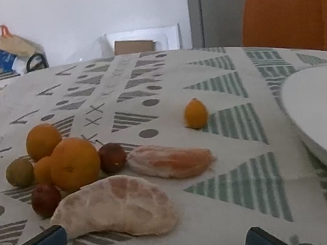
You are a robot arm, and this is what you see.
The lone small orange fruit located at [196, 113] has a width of 0.9 inches.
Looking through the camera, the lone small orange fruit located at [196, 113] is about 10.2 inches away.
